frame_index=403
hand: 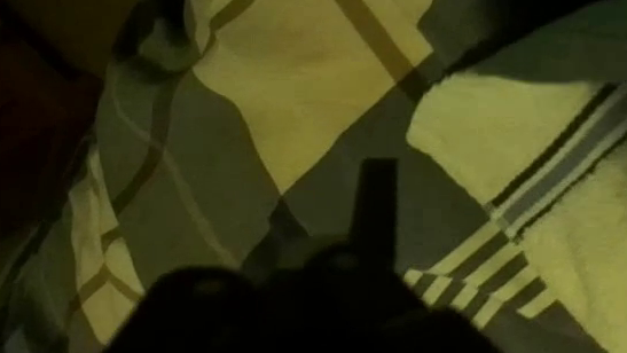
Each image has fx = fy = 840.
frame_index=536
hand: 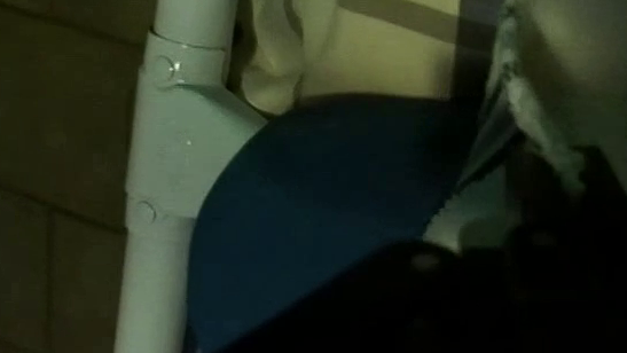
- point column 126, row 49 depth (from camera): 119.0 centimetres
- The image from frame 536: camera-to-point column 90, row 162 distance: 130.4 centimetres
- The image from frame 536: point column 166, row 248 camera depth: 34.8 centimetres
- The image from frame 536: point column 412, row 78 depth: 24.6 centimetres
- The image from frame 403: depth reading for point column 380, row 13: 29.9 centimetres
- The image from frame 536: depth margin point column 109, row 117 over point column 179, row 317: 87.9 centimetres
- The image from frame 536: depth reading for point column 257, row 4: 32.1 centimetres
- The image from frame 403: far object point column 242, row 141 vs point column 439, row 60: Point column 242, row 141
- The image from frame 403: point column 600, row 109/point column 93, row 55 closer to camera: Point column 600, row 109
